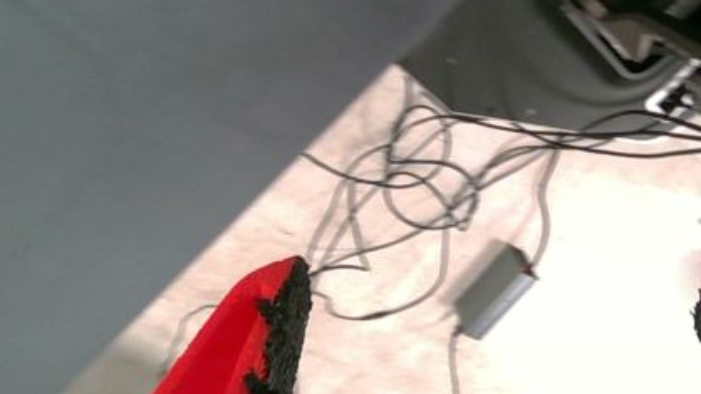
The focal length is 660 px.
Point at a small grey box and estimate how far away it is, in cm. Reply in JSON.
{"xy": [508, 277], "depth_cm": 144.8}
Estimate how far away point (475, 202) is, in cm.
138.8
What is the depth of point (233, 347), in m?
0.073
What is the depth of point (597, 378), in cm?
182.2
